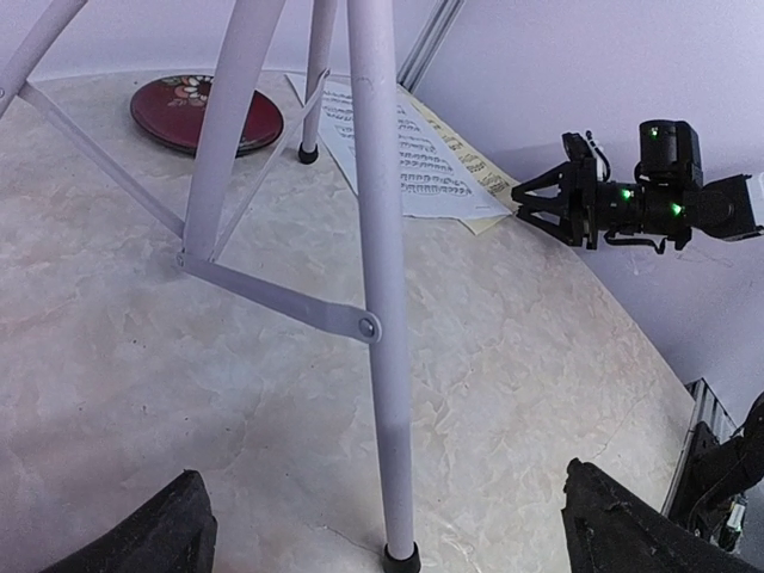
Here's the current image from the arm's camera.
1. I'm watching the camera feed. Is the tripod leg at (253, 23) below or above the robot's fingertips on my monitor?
The tripod leg at (253, 23) appears above the robot's fingertips in the image.
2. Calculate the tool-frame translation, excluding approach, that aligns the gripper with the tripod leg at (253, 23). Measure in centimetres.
In the end effector's frame, pointing the fingers straight at the tripod leg at (253, 23) calls for a shift of 5.0 centimetres to the left and 11.8 centimetres up.
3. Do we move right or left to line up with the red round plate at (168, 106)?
The red round plate at (168, 106)? left.
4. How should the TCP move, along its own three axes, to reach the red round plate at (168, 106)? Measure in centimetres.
Go 21.7 centimetres to the left, 9.2 centimetres up and 34.6 centimetres forward.
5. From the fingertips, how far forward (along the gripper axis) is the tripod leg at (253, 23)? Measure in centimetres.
10.1 centimetres or so.
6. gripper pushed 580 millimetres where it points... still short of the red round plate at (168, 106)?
Nope
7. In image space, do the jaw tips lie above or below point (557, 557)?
The jaw tips appear above point (557, 557) in the image.
